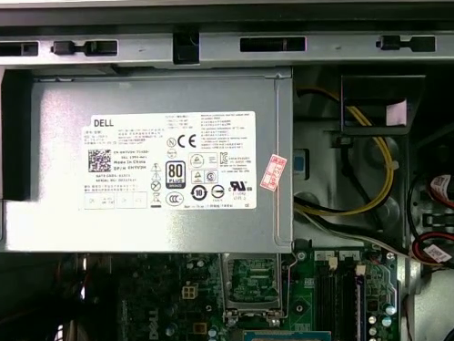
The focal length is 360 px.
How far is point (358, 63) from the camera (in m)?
0.15
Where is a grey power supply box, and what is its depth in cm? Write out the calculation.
Location: (154, 163)
Endpoints: (32, 160), (284, 160)
Size in the image = 284 - 32 = 252 px
Actual size ≈ 11.3 cm
Distance from the camera = focal length × actual size / size in the image = 360 × 11.3 / 252 = 16.1 cm
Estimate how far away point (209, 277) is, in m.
0.30
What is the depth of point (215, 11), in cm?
14.4
